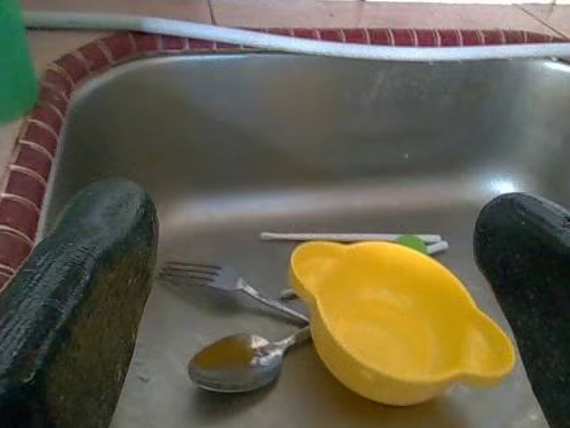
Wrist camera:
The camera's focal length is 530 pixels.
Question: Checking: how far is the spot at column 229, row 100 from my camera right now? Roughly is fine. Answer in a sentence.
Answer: I'd say 369 millimetres.

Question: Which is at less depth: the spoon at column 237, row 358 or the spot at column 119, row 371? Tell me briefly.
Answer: Should be the spot at column 119, row 371.

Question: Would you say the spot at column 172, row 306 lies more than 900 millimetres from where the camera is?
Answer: no

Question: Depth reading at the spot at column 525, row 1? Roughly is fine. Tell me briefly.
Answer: About 464 millimetres.

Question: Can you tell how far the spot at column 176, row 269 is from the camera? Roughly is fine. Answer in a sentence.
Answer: It's 382 millimetres away.

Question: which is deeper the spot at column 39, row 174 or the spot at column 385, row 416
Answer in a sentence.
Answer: That's the spot at column 385, row 416.

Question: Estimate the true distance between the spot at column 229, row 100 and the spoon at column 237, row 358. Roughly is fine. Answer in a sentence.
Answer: I'd say 175 millimetres.

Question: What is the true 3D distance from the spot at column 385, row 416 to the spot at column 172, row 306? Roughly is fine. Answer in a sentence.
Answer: They're about 155 millimetres apart.

